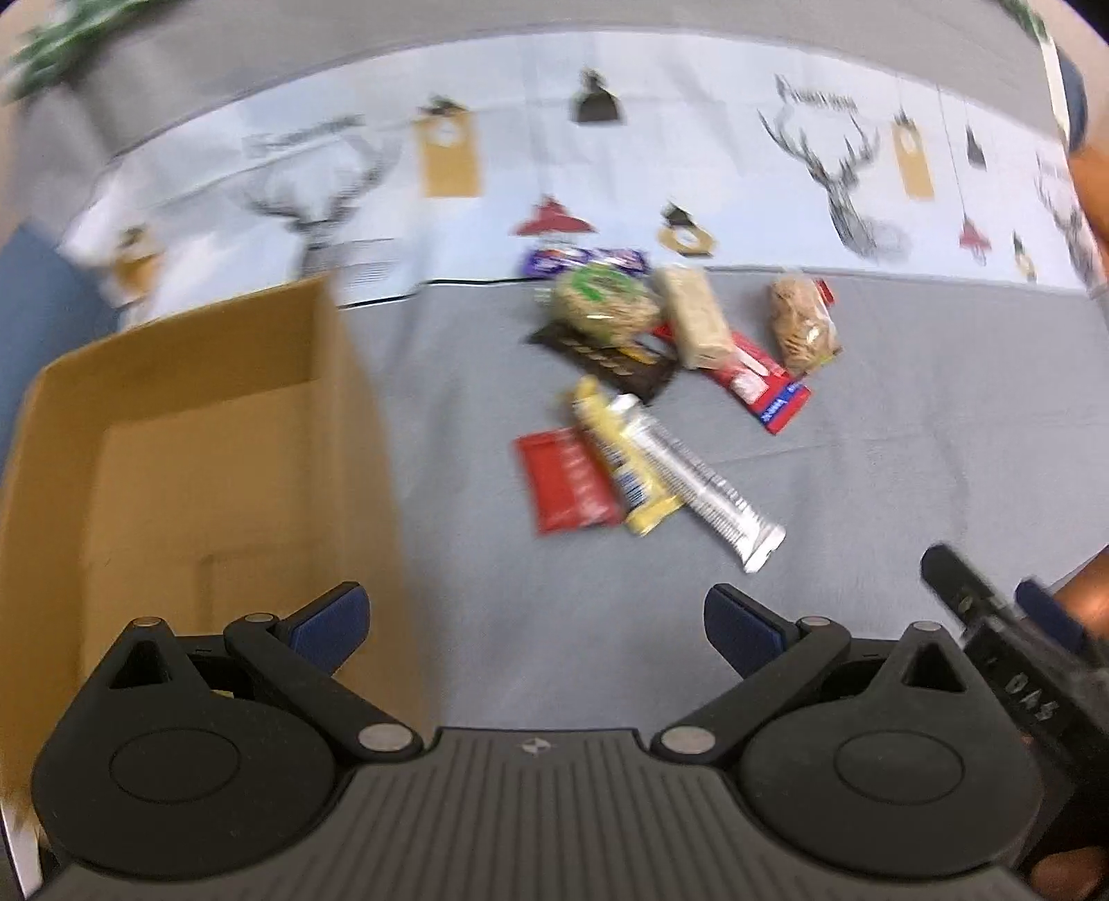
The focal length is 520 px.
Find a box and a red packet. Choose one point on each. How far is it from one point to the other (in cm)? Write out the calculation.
Box: at (194, 430), depth ≈ 35.0 cm
Red packet: at (568, 478), depth ≈ 35.8 cm
Offset in the image plane ≈ 30.2 cm
Depth offset = 35.8 - 35.0 = 0.8 cm
Total distance = √(offset in the image plane² + depth offset²) = √(30.2² + 0.8²) = 30.2 cm
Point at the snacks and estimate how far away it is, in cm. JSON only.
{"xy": [644, 388], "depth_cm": 38.7}
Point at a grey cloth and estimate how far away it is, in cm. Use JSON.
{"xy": [902, 450], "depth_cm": 37.5}
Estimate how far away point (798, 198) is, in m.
0.49
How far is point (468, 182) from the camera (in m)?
0.49
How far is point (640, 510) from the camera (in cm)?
34.1
